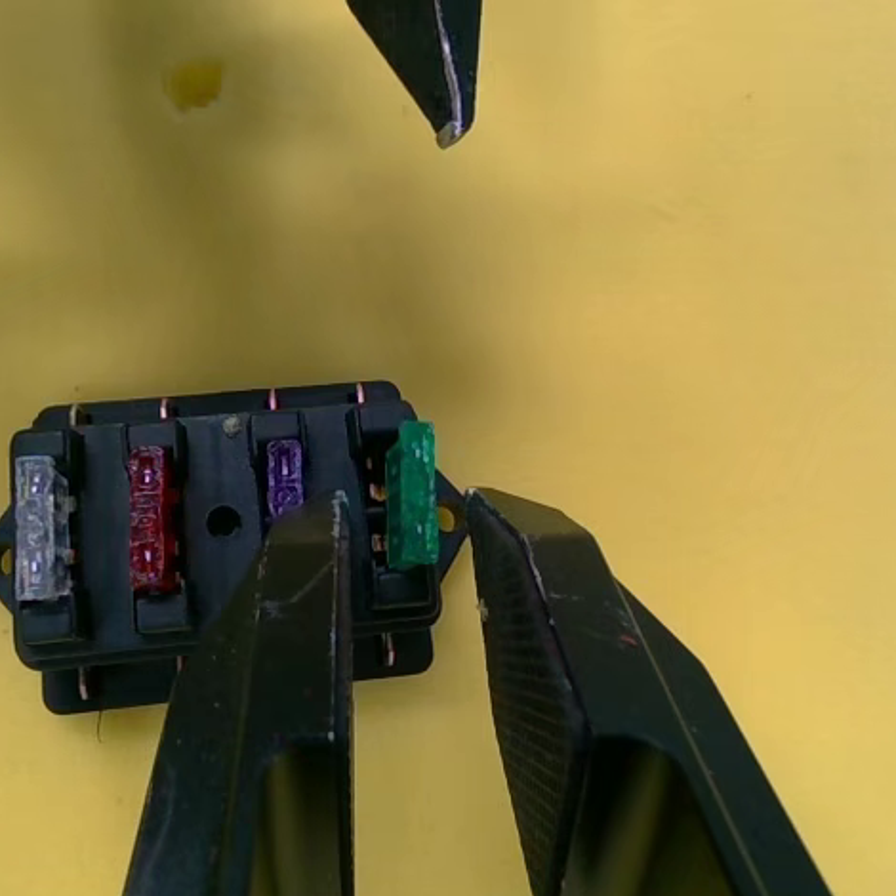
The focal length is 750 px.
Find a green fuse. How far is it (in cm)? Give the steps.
Position in the image: (412, 534)
Opposite edges: (409, 422), (413, 566)
Apparent size = √((413 - 409)² + (566 - 422)²) = 144 px
Physical size ≈ 2.1 cm
Depth = focal length × physical size / apparent size = 750 × 2.1 / 144 = 10.9 cm
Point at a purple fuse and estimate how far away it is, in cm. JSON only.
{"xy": [286, 487], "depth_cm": 10.7}
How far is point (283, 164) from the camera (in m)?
0.145
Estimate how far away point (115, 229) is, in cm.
13.9
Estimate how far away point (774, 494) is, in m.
0.137
